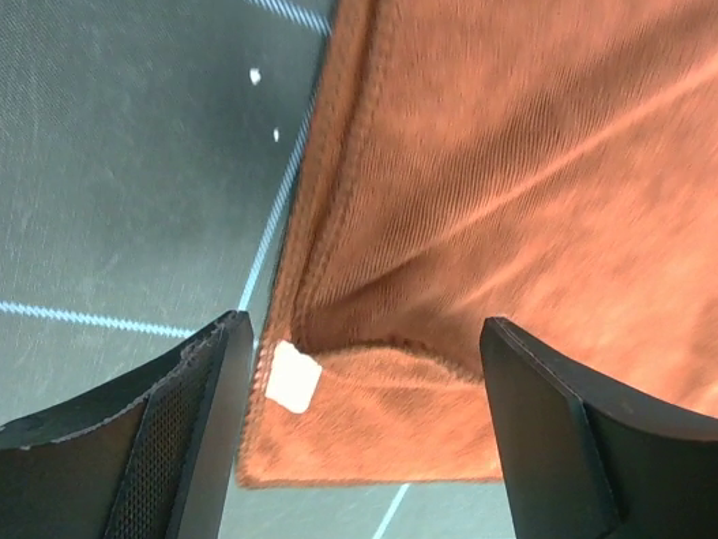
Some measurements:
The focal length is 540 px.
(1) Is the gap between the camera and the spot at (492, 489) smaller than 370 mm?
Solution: yes
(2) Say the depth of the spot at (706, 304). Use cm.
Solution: 25.4 cm
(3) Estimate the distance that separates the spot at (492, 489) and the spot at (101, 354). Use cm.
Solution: 20.6 cm
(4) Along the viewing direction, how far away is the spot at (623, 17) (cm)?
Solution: 17.2 cm
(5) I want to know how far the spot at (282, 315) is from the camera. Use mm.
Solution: 191 mm
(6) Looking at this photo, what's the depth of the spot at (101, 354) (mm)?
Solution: 179 mm
